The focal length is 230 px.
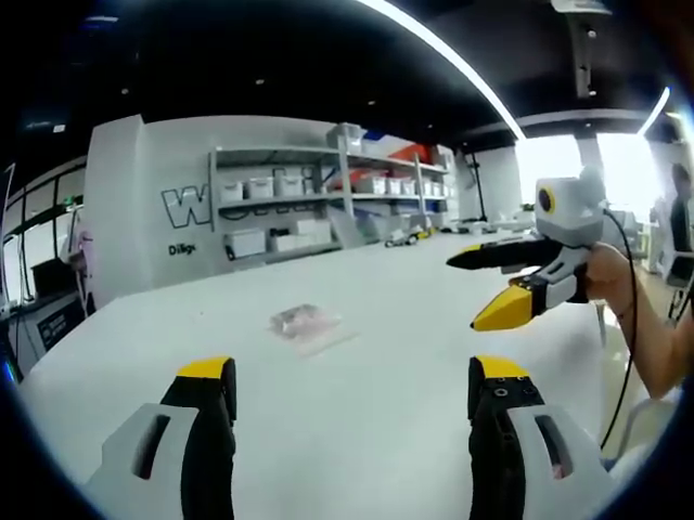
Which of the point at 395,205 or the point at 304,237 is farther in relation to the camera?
the point at 395,205

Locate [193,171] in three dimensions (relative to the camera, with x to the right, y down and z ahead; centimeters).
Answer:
(-198.0, -112.2, 223.5)

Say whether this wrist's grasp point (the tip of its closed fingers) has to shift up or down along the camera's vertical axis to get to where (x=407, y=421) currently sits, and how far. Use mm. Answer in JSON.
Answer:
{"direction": "down", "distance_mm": 73}

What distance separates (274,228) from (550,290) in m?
3.086

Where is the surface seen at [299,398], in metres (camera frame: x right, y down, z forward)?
(-0.049, 0.127, 0.185)

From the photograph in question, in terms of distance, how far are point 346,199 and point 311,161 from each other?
898 mm

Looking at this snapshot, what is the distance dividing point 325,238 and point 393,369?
8.599 ft

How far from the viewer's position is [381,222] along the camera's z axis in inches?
120.98

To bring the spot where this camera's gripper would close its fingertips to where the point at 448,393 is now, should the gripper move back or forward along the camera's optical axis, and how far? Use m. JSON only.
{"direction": "forward", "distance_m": 0.041}

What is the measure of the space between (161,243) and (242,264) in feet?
3.874

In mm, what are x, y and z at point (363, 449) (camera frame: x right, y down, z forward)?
(8, 130, 122)

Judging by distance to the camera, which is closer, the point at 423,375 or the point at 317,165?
the point at 423,375

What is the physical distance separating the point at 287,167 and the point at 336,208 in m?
0.938

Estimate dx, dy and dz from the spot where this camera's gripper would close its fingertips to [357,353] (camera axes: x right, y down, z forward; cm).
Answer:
(0.9, 5.9, 13.7)

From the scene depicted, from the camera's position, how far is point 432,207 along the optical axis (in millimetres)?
4471

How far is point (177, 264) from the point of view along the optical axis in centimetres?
219.6

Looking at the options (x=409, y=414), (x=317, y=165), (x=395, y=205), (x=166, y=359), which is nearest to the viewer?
(x=409, y=414)

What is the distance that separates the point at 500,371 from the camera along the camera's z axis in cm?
8.1

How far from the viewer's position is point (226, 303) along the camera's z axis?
1.689ft

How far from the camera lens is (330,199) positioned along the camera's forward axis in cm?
299.9

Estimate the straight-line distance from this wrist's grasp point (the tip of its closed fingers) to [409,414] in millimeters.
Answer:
90

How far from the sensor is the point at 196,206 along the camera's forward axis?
7.579 feet

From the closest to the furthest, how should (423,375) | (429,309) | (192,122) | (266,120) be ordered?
(423,375) → (429,309) → (192,122) → (266,120)

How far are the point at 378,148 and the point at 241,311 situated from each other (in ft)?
13.301

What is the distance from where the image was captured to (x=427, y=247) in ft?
3.668

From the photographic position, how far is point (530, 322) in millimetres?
244

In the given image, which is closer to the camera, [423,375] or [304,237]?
[423,375]
